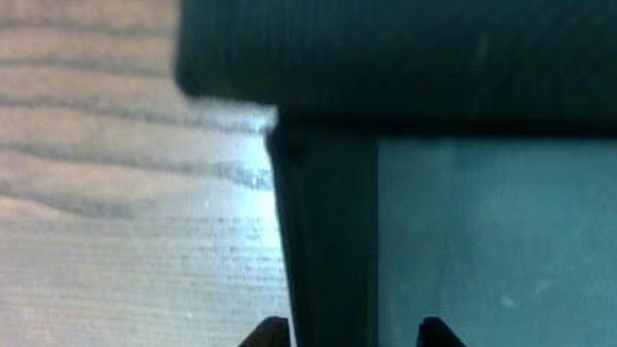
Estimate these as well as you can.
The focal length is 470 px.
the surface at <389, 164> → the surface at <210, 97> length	50 mm
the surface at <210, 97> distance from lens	125 mm
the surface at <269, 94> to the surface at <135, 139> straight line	45 mm
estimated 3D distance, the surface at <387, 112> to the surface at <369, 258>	45 mm
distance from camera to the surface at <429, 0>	97 mm
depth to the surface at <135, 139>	137 mm
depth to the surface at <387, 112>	111 mm
